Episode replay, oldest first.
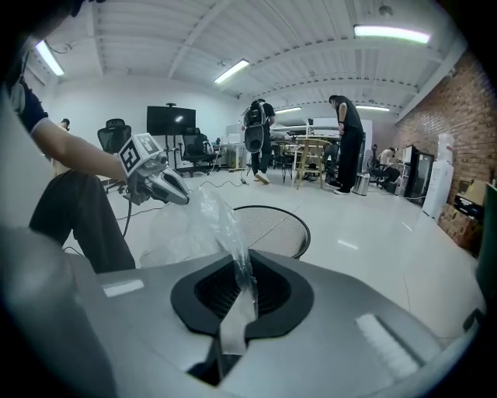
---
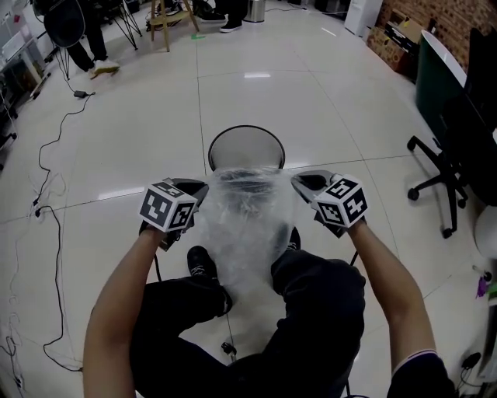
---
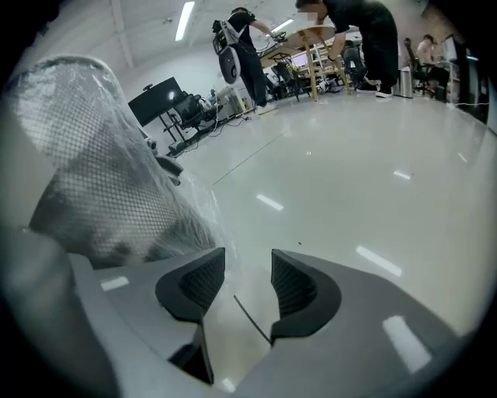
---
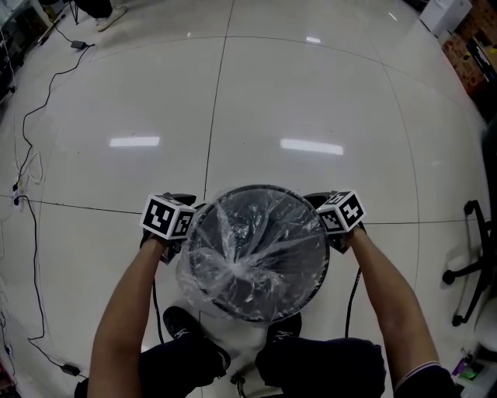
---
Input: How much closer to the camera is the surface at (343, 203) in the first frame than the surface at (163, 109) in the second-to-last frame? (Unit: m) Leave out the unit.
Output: 0.88
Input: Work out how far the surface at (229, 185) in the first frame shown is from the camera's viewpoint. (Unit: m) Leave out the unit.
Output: 1.75
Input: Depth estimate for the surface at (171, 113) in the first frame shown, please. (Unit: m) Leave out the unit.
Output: 2.17
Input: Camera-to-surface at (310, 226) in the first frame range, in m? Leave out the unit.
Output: 0.72
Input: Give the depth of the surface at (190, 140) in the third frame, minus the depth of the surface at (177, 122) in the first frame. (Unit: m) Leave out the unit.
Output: 0.44
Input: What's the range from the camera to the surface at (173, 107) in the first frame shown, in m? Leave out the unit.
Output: 2.15
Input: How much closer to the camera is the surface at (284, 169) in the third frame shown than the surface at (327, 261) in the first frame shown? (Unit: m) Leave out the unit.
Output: 0.19
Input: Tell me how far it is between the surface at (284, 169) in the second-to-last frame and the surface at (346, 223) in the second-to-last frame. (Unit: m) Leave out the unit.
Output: 0.16
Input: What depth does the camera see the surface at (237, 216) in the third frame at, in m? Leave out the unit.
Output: 0.20
